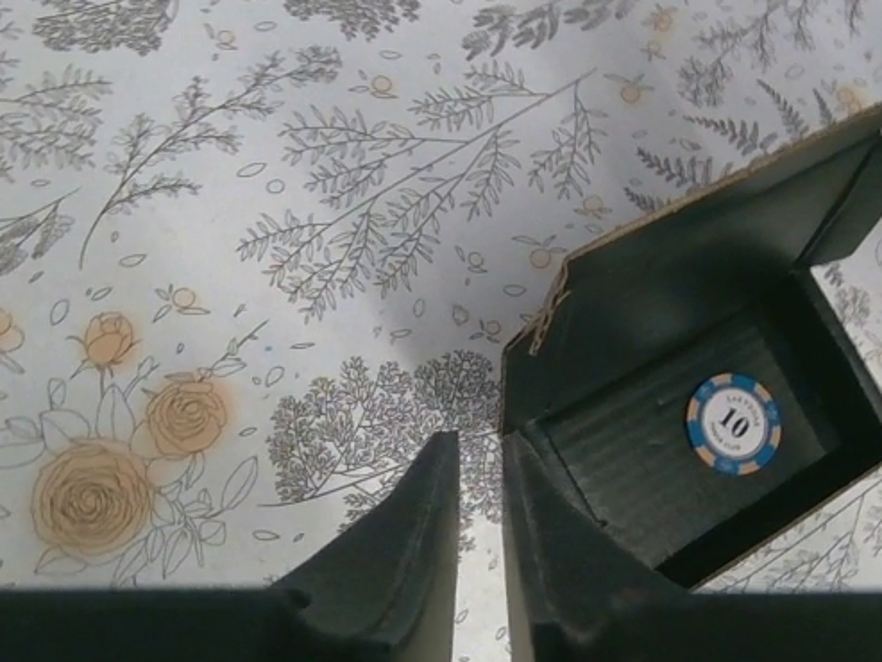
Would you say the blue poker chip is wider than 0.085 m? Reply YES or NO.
NO.
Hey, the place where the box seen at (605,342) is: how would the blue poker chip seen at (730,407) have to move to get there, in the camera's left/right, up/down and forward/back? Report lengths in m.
0.059 m to the left, 0.025 m up, 0.064 m back.
